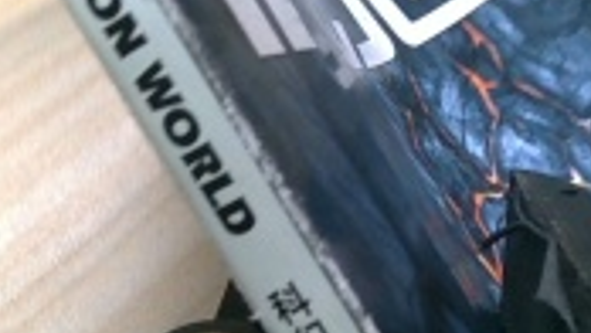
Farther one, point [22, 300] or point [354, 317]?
point [22, 300]
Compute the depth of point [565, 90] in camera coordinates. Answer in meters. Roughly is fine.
0.15 m
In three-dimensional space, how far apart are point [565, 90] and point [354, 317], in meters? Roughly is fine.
0.11 m
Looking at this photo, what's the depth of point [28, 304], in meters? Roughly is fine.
0.13 m
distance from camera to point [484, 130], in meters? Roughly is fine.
0.15 m
